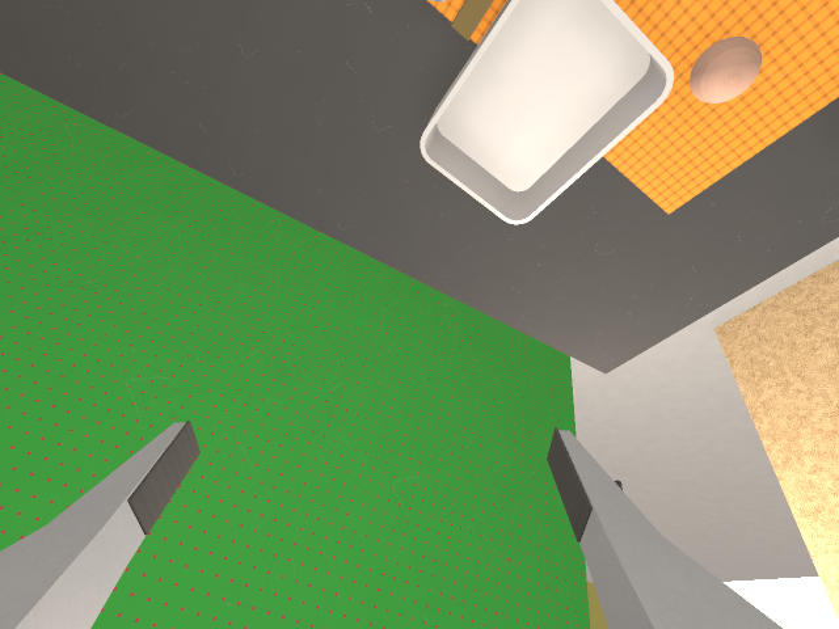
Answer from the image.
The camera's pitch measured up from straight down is 48 degrees.
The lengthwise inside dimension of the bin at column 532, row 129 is 181 mm.
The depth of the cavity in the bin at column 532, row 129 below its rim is 67 mm.
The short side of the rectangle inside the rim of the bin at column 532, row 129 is 140 mm.
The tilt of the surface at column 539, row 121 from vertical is 90 degrees.
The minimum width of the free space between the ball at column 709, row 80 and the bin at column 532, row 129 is 27 mm.
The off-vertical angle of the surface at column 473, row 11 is 90 degrees.
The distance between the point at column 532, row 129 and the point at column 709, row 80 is 155 mm.
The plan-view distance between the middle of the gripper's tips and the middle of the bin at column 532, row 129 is 56 mm.
